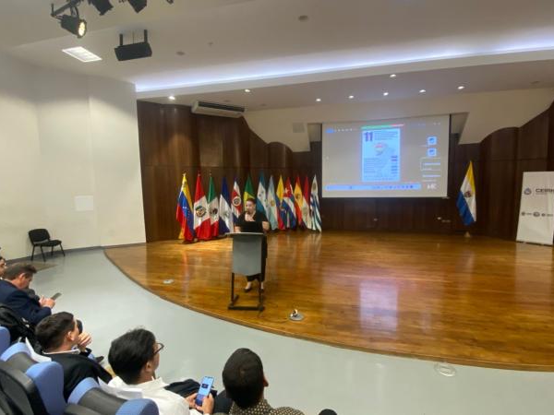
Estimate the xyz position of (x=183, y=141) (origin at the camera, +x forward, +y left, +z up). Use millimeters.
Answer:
(7785, 2564, 1814)

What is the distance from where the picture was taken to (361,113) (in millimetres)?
7936

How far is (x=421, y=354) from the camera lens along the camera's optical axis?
2446mm

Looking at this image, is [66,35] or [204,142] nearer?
[66,35]

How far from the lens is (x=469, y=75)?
561 cm

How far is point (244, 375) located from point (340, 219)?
8.14m

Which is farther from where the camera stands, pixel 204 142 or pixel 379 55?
pixel 204 142

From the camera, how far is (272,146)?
893cm

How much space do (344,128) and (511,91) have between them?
4.03 metres

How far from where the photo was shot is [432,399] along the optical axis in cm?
199

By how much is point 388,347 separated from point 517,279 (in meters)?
3.04

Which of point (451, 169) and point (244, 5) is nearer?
point (244, 5)

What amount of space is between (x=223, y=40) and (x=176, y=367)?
16.3ft

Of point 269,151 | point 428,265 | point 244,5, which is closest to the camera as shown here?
point 244,5

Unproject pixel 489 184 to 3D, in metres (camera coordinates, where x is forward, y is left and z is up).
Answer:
(7.36, -5.71, 0.61)

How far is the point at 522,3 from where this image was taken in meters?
3.86

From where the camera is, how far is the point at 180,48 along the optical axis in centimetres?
523

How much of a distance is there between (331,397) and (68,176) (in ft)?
23.3

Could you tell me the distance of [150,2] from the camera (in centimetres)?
339

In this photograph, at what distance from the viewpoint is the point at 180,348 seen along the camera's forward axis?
2.73m

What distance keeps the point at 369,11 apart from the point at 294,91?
2.71 m

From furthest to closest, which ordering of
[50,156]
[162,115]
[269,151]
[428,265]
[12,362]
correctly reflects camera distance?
1. [269,151]
2. [162,115]
3. [50,156]
4. [428,265]
5. [12,362]

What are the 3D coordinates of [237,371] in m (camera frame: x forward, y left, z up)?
(1.15, 0.16, -0.67)
